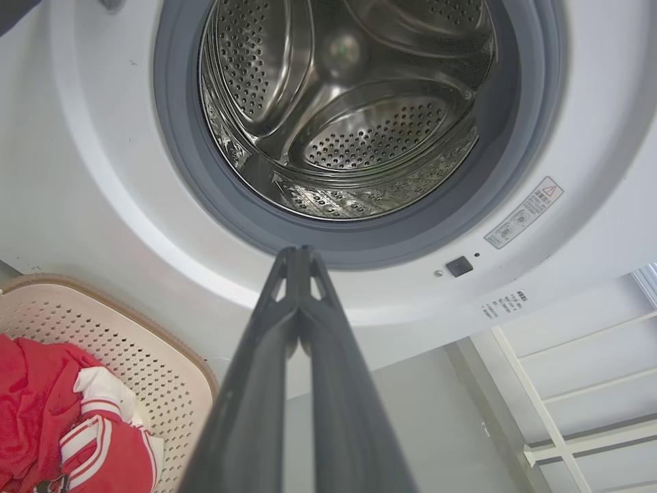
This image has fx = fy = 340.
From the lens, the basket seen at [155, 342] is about 16.6 in away.
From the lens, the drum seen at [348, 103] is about 27.1 in away.
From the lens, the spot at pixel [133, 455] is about 14.7 in away.
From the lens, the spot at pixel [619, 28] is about 9.2 in away.
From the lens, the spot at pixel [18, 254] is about 15.7 in away.
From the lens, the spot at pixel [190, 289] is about 16.0 in away.
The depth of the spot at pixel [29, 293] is 13.4 in.
